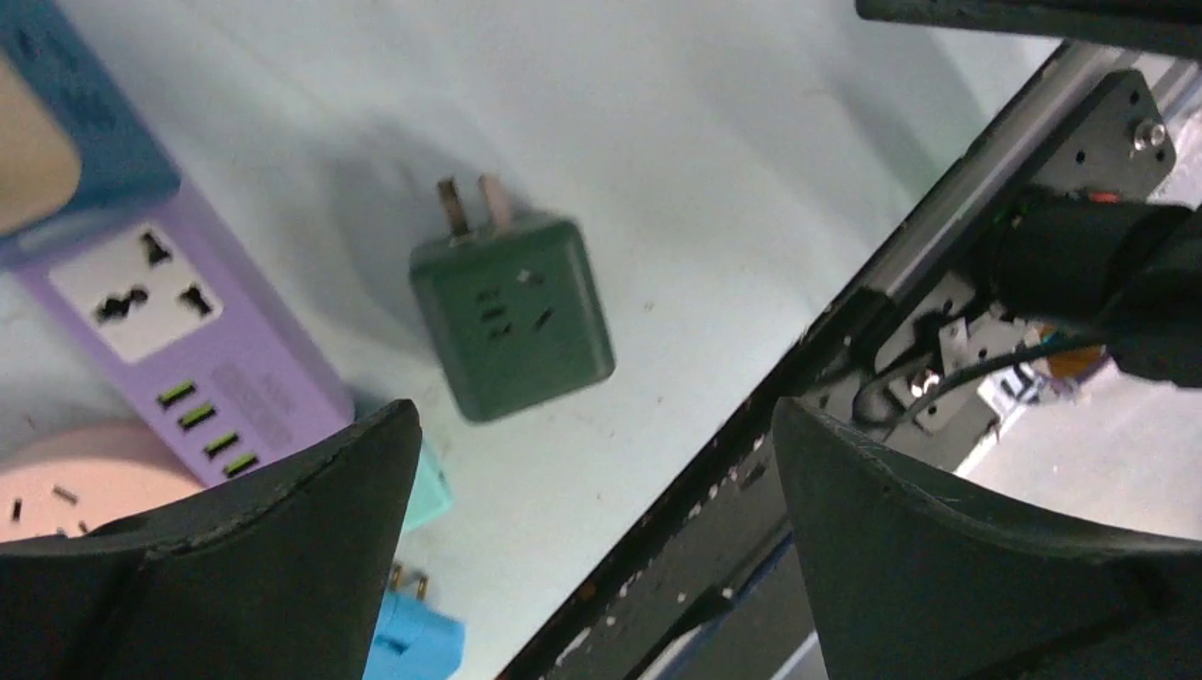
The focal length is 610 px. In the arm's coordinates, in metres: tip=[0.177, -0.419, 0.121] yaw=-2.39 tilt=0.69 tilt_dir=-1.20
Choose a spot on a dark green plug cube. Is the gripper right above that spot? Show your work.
Dark green plug cube: at (502, 279)
Going straight down, the gripper lands at: (547, 356)
Offset right in the image ≈ -0.014 m
Offset up in the image ≈ 0.026 m
Image right, in the arm's axes = (cos(yaw), sin(yaw)) = (cos(-2.39), sin(-2.39)) = (-0.731, -0.683)
Image up, in the arm's axes = (-sin(yaw), cos(yaw)) = (0.683, -0.731)
Move = offset right × image right + offset up × image up = -0.014 × (-0.731, -0.683) + 0.026 × (0.683, -0.731) = (0.028, -0.009) m
New position = tip + move = (0.177, -0.419) + (0.028, -0.009) = (0.205, -0.428) m
Distance to move = √(0.028² + (-0.009)²) = 0.029 m
Lined up (within 0.02 m)? 0.029 ≥ 0.02, so no
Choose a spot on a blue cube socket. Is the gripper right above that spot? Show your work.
Blue cube socket: at (81, 116)
Going straight down, the gripper lands at: (547, 356)
Offset right in the image ≈ -0.112 m
Offset up in the image ≈ 0.070 m
Image right, in the arm's axes = (cos(yaw), sin(yaw)) = (cos(-2.39), sin(-2.39)) = (-0.731, -0.683)
Image up, in the arm's axes = (-sin(yaw), cos(yaw)) = (0.683, -0.731)
Move = offset right × image right + offset up × image up = -0.112 × (-0.731, -0.683) + 0.070 × (0.683, -0.731) = (0.130, 0.025) m
New position = tip + move = (0.177, -0.419) + (0.130, 0.025) = (0.307, -0.394) m
Distance to move = √(0.130² + 0.025²) = 0.132 m
Lined up (within 0.02 m)? 0.132 ≥ 0.02, so no
